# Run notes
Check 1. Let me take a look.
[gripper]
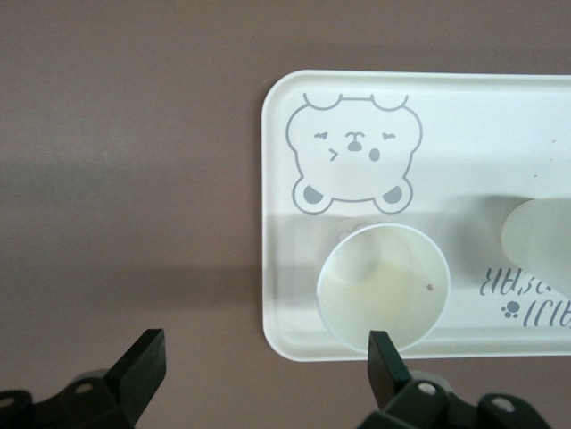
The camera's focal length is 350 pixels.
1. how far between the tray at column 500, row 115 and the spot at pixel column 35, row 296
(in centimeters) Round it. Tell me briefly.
Roughly 39 centimetres.
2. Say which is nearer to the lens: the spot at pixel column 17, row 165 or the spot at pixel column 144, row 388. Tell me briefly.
Closer: the spot at pixel column 144, row 388
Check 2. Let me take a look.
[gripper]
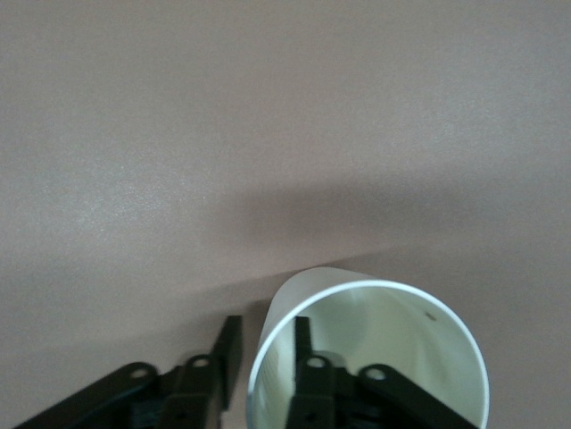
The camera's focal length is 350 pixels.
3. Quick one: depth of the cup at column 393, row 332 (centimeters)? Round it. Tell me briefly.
It's about 18 centimetres away.
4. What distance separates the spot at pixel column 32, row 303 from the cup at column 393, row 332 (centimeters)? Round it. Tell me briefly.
Around 18 centimetres, point to point.
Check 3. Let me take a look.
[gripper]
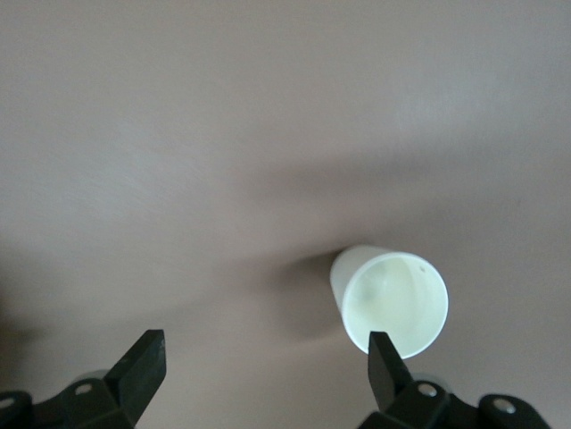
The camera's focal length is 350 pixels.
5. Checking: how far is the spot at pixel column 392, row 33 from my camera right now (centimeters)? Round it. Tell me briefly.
It's roughly 30 centimetres from the lens.
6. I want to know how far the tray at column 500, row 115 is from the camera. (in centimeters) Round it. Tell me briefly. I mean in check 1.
Around 26 centimetres.
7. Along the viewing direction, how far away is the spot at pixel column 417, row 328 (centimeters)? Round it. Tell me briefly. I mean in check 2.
Roughly 15 centimetres.
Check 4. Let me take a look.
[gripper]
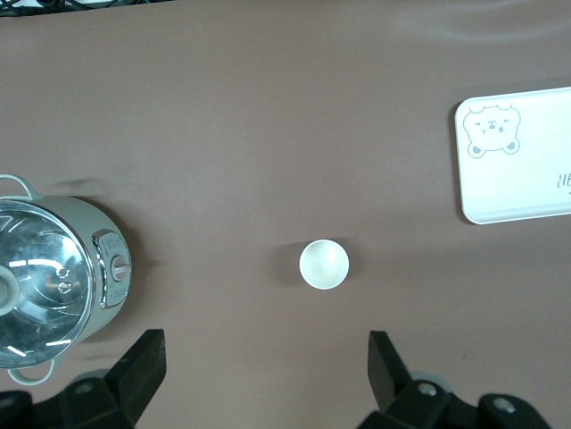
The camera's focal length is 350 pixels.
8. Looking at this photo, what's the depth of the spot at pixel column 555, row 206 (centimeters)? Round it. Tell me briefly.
I'd estimate 62 centimetres.
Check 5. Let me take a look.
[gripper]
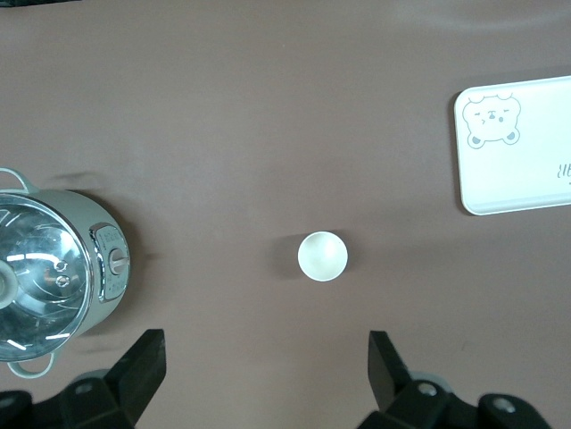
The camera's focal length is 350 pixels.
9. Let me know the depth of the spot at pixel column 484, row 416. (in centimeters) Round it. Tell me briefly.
It's about 9 centimetres away.
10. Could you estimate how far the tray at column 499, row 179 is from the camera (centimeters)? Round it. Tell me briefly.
61 centimetres from the camera.
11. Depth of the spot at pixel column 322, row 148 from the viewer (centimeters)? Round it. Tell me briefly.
Around 61 centimetres.
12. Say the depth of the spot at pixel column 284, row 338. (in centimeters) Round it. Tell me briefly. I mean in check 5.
Maybe 63 centimetres.
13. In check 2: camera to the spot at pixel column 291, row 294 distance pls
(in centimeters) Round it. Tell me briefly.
It's about 14 centimetres away.
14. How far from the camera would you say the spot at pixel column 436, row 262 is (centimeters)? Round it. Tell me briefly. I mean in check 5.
Approximately 62 centimetres.
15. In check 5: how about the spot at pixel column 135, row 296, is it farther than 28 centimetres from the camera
Yes.
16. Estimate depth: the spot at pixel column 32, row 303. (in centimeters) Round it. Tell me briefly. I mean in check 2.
Roughly 17 centimetres.
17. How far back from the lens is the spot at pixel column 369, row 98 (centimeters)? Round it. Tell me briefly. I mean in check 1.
About 26 centimetres.
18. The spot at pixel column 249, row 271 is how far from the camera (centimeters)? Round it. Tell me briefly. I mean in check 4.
Looks like 62 centimetres.
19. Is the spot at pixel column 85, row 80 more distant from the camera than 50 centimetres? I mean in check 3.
No.
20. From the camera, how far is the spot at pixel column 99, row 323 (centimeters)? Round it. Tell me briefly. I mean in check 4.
Roughly 54 centimetres from the viewpoint.
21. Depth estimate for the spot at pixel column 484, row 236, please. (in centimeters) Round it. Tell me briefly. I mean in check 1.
Close to 28 centimetres.
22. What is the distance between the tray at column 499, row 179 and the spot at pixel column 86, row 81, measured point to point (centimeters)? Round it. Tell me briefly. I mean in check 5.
My estimate is 74 centimetres.
